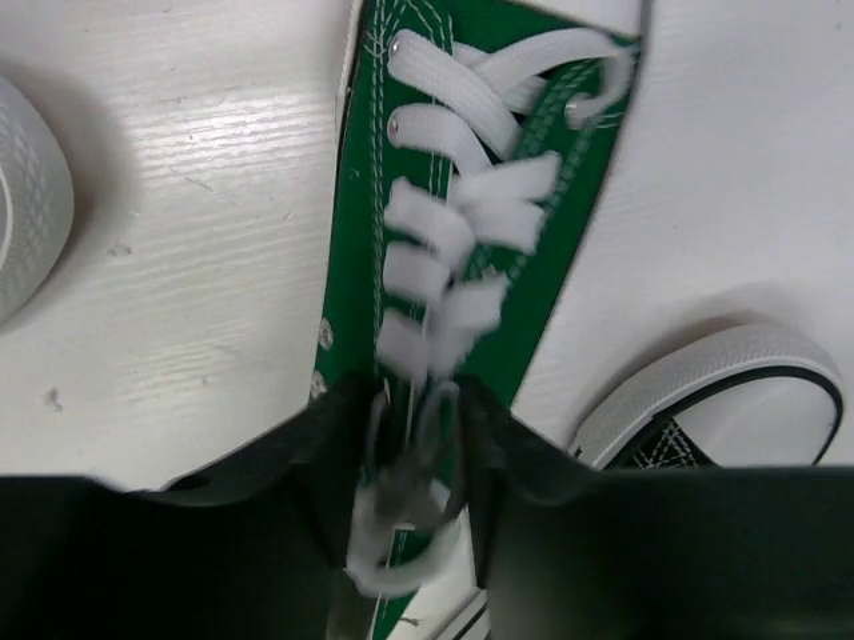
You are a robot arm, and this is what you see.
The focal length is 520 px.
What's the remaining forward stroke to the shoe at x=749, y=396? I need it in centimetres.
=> About 1.3 cm along the axis.
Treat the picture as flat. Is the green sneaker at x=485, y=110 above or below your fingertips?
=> In the picture, the green sneaker at x=485, y=110 is above the fingertips.
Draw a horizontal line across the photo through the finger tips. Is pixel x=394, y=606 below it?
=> Yes.
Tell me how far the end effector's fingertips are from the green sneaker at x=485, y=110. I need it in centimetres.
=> That's about 7.6 cm.
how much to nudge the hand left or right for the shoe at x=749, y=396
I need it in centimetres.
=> I'd say 11.7 cm to the right.
